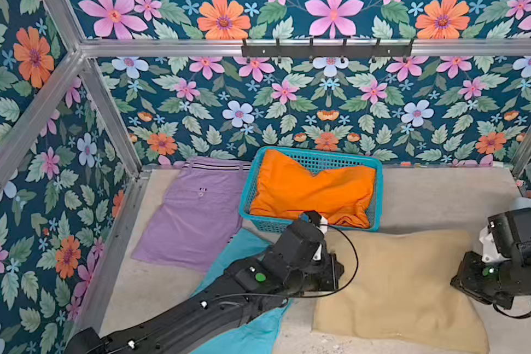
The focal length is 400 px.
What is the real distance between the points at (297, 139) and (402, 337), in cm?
64.8
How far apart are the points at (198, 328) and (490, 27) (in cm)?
90.9
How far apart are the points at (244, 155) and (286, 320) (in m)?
0.538
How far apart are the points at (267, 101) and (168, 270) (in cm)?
51.8
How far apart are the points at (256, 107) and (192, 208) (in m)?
0.331
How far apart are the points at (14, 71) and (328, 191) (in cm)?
74.7
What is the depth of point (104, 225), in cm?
111.4
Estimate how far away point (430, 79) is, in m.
1.043
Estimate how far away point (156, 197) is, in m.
1.156
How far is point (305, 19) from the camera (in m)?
0.916
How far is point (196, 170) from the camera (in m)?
1.193
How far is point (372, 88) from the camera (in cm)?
106.7
